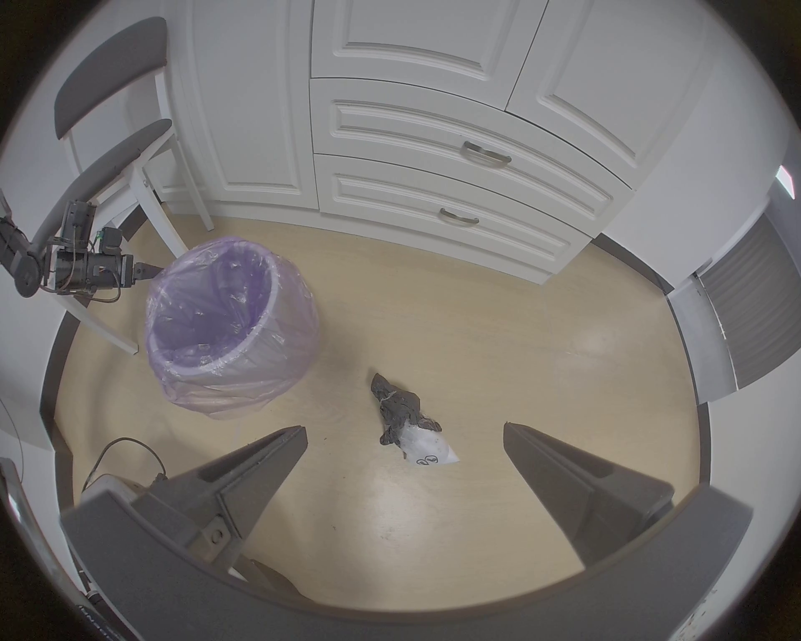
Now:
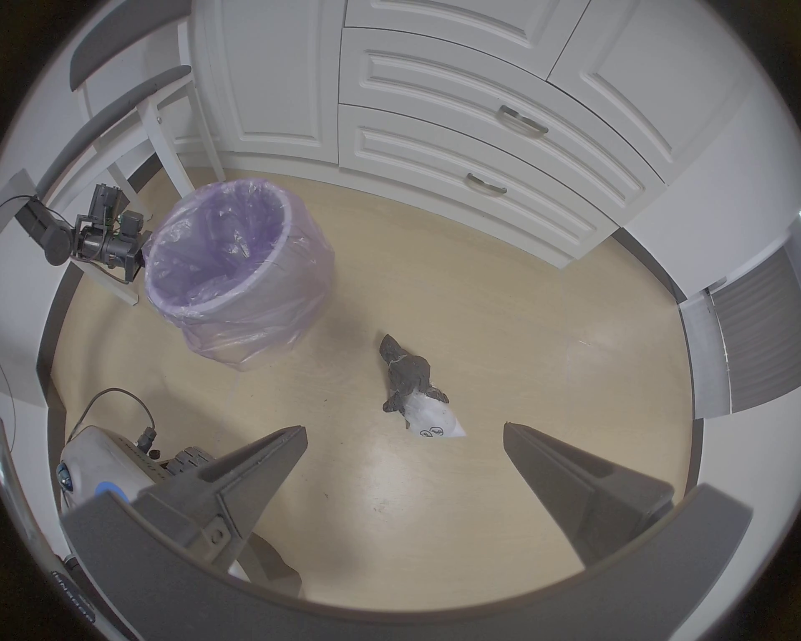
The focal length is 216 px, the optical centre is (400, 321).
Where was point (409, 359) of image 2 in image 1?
[398, 395]
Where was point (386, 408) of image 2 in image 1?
[382, 441]
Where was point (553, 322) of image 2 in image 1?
[539, 338]
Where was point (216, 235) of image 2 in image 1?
[207, 296]
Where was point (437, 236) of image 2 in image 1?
[418, 270]
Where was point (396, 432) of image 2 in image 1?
[394, 463]
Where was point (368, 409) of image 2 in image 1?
[366, 443]
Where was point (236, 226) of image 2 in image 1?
[228, 283]
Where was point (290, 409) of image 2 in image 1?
hidden
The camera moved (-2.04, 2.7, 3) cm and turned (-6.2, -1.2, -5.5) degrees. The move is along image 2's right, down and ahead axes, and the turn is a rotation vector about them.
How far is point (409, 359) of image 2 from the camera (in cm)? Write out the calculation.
Same point in image 1: (398, 395)
Lens distortion: small
With the camera's turn undone = (398, 395) rotated by (6.2, 1.2, 5.5) degrees = (397, 369)
Shift in x = 397 − 409 = -12 px
Pixels from centre = 397 − 400 = -3 px
Depth = (focal length × move right − pixels from centre × move ahead) ÷ shift = (216 × (-2.04) − (-3) × 3) ÷ (-12) = (-440.64 − (-9)) ÷ (-12) = -431.64 ÷ (-12) = 36.0 cm
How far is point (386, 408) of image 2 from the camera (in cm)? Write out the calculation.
Same point in image 1: (382, 441)
Lens distortion: too large to triangulate
Estimated depth ≈ 40.5 cm
